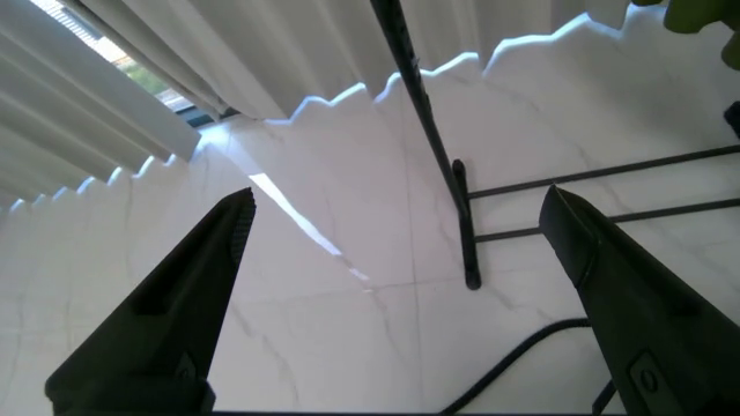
Query: From the camera's point of view, how much farther is the point at (120, 212) than the point at (354, 319)?
1) 30.2 cm 2) 123.3 cm 3) 61.0 cm 4) 249.3 cm
Result: 3
Query: distance from camera to the point at (518, 392)?
1) 86.2 cm 2) 19.9 cm 3) 179.3 cm 4) 41.4 cm
Result: 1
Query: the depth at the point at (288, 198)?
1) 302.3 cm 2) 138.6 cm
Result: 2
Query: Tell me how far it is between the point at (540, 316) and the point at (518, 392).
1) 18.6 cm 2) 9.5 cm
Result: 1
Query: Distance of the point at (234, 62) from the lens?
1) 324.8 cm 2) 134.4 cm 3) 208.9 cm
Result: 2
Query: What's the range from the camera to the point at (540, 316)?
1) 142.4 cm 2) 91.8 cm
Result: 2
Query: How far into the scene is the point at (681, 36), counting from the camera?
1) 111.6 cm 2) 66.0 cm
Result: 1
